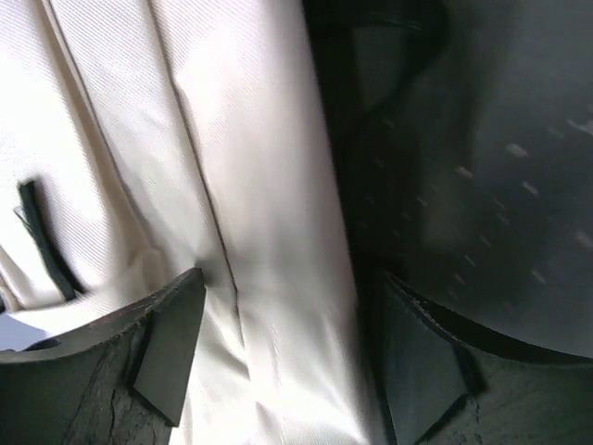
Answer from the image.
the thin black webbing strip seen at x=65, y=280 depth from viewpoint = 15 cm
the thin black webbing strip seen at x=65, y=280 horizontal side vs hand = left
